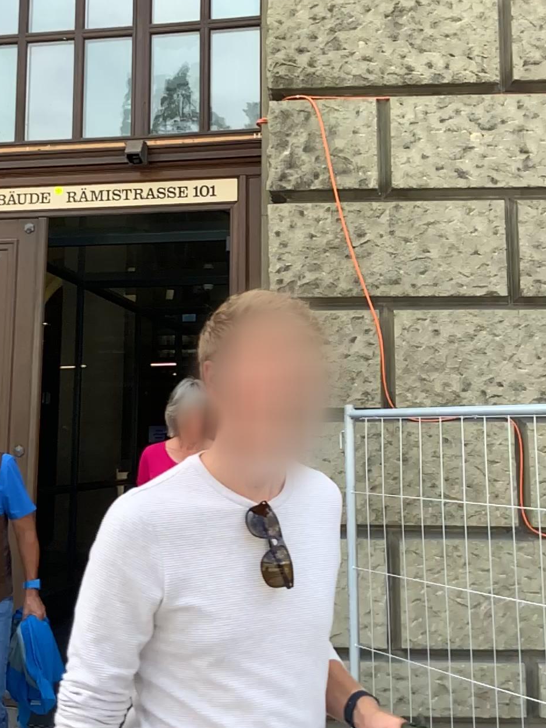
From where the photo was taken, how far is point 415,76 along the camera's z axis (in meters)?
4.30

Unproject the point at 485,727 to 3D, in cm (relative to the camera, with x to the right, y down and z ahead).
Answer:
(90, 153, 404)

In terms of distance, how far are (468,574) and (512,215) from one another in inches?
63.1

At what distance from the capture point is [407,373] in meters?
4.15

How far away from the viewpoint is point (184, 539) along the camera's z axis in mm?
1538

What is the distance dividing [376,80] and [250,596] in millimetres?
3282

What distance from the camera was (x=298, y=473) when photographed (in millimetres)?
1710

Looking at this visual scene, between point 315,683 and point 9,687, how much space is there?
258 centimetres

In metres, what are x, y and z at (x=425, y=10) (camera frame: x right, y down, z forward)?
(0.72, -1.68, 4.33)

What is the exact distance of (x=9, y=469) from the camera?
12.6 ft

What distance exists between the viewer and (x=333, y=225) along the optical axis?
424cm

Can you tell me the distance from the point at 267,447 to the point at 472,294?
2.79 meters

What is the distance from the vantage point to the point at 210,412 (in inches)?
63.3

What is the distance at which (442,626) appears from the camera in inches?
160

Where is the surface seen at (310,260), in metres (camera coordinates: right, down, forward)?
(0.17, -0.48, 4.23)

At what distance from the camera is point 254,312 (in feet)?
5.18
